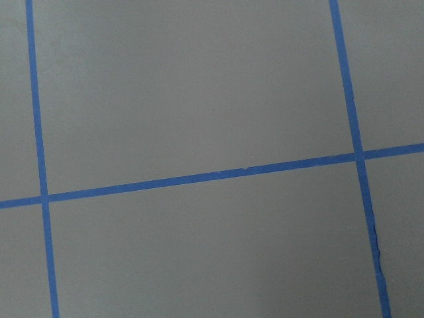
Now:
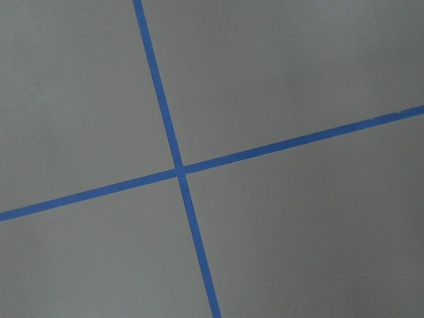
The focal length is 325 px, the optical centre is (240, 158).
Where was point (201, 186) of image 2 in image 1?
[60, 214]
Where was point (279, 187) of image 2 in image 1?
[126, 225]
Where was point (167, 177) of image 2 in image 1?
[33, 203]
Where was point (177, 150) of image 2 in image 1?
[45, 180]
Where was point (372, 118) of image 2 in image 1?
[219, 172]
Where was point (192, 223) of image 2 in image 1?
[48, 246]
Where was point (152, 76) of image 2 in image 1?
[34, 112]
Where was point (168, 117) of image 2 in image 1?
[41, 150]
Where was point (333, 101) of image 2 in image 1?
[185, 151]
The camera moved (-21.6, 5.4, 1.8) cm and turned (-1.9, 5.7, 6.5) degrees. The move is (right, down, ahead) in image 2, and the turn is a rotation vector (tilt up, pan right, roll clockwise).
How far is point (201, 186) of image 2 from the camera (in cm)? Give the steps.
Same point in image 1: (60, 214)
Lens distortion: small
With the camera's turn undone = (60, 214) rotated by (1.9, -5.7, -6.5) degrees = (24, 229)
Parallax in x = 24 - 201 = -177 px
Pixels from centre = 24 - 240 = -216 px
Depth = (focal length × move right - pixels from centre × move ahead) / parallax = (325 × (-21.6) - (-216) × 1.8) / (-177) = (-7020 - (-388.8)) / (-177) = -6631.2 / (-177) = 37.5 cm
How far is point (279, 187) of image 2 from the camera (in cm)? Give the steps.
Same point in image 1: (126, 225)
Lens distortion: small
With the camera's turn undone = (126, 225) rotated by (1.9, -5.7, -6.5) degrees = (97, 231)
Parallax in x = 97 - 279 = -182 px
Pixels from centre = 97 - 240 = -143 px
Depth = (focal length × move right - pixels from centre × move ahead) / parallax = (325 × (-21.6) - (-143) × 1.8) / (-182) = (-7020 - (-257.4)) / (-182) = -6762.6 / (-182) = 37.2 cm
